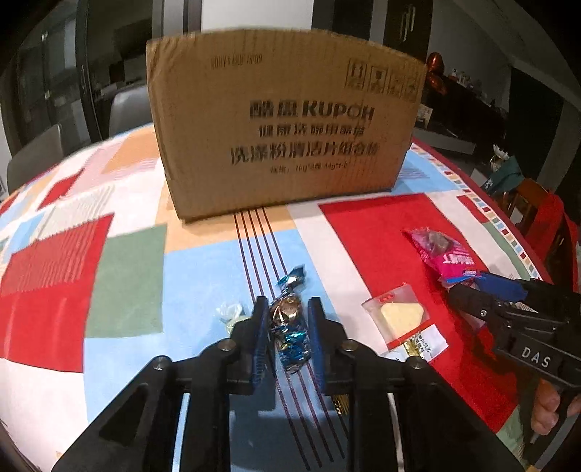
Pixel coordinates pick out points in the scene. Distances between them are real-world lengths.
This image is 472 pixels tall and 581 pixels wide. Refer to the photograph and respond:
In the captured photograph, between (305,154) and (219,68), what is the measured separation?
0.096m

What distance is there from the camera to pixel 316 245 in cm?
17.6

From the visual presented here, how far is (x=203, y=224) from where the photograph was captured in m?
0.185

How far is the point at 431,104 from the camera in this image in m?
1.857

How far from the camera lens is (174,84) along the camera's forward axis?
0.317ft

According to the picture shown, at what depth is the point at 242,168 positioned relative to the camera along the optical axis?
0.530ft

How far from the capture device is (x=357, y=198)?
225 mm

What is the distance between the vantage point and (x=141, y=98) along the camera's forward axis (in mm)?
403

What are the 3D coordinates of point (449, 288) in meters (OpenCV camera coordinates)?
(0.123, 0.031, 0.136)

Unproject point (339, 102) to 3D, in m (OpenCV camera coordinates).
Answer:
(0.039, -0.109, 0.140)

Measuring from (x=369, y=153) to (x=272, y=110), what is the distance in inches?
3.98

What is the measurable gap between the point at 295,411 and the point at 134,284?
5.55 inches

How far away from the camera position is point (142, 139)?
0.340 metres

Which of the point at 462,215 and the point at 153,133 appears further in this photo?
the point at 153,133

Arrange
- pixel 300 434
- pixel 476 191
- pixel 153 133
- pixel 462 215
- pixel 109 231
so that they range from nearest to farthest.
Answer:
pixel 300 434
pixel 109 231
pixel 462 215
pixel 476 191
pixel 153 133

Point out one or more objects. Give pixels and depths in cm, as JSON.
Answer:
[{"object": "blue foil candy", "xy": [289, 327], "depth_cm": 11.8}, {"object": "cardboard box", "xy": [287, 120], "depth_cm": 14.2}]

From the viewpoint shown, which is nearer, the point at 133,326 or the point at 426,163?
the point at 133,326

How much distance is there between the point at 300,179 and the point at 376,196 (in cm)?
9.6
